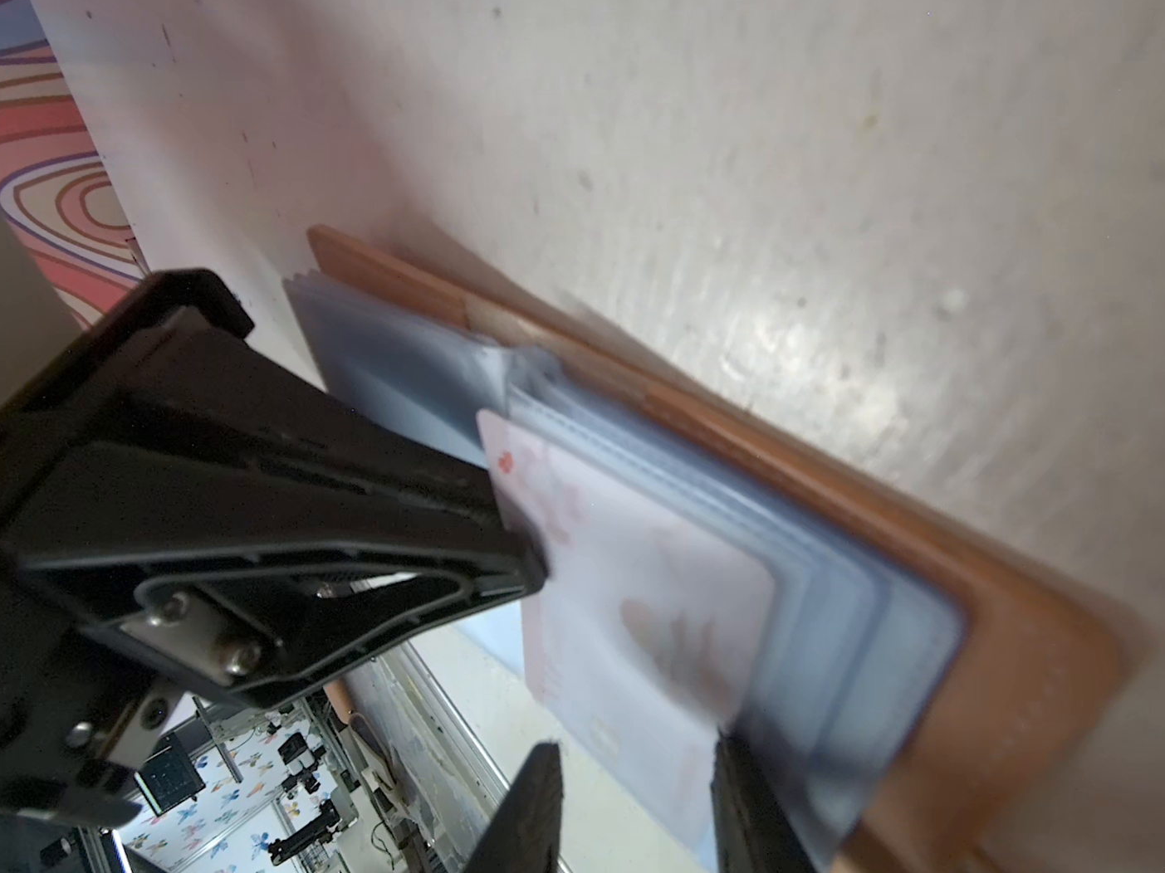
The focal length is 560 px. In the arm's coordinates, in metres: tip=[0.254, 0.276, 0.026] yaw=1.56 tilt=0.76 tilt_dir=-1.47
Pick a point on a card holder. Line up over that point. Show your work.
Card holder: at (1019, 648)
Where the gripper would land: (692, 724)
Gap right in the image: about 0.039 m
Gap up in the image: about 0.045 m
Image right, in the arm's axes = (cos(yaw), sin(yaw)) = (cos(1.56), sin(1.56)) = (0.011, 1.000)
Image up, in the arm's axes = (-sin(yaw), cos(yaw)) = (-1.000, 0.011)
Move = gap right * image right + gap up * image up = 0.039 * (0.011, 1.000) + 0.045 * (-1.000, 0.011) = (-0.045, 0.039) m
Target = tip + move = (0.254, 0.276) + (-0.045, 0.039) = (0.209, 0.315) m
Distance to move = sqrt((-0.045)^2 + 0.039^2) = 0.060 m
Lined up before the move (within 0.02 m)? 0.060 >= 0.02, so no
